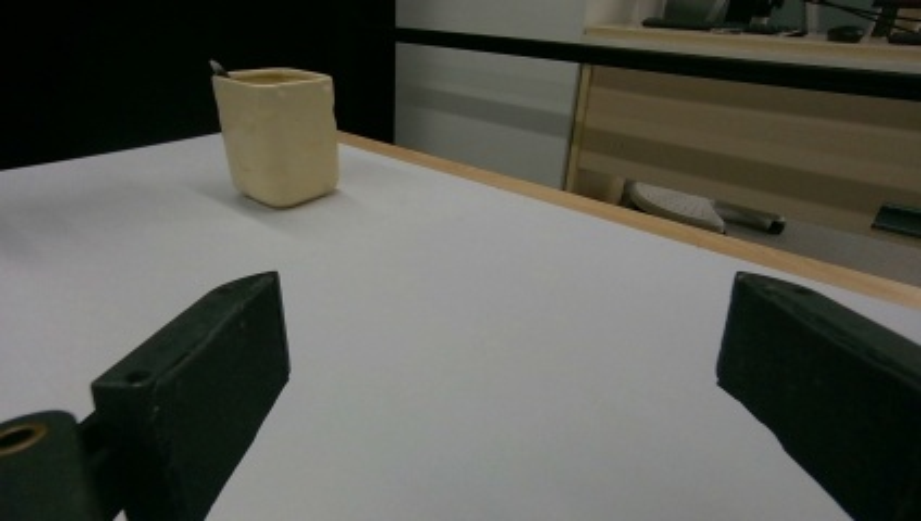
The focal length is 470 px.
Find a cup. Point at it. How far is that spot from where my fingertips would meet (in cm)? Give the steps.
Where the fingertips would meet: pixel (496, 287), depth ≈ 11.2 cm
Cup: pixel (276, 116), depth ≈ 38.7 cm
Ahead = object depth - fingertip depth = 38.7 - 11.2 = 27.5 cm
Right of the fingertips ≈ -15.9 cm
Down from the fingertips ≈ -12.5 cm
Total distance = √(ahead² + right² + down²) = √(27.5² + (-15.9)² + (-12.5)²) = 34.1 cm
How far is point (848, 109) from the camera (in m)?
1.11
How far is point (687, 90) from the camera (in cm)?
130.6
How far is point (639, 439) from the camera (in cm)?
21.7
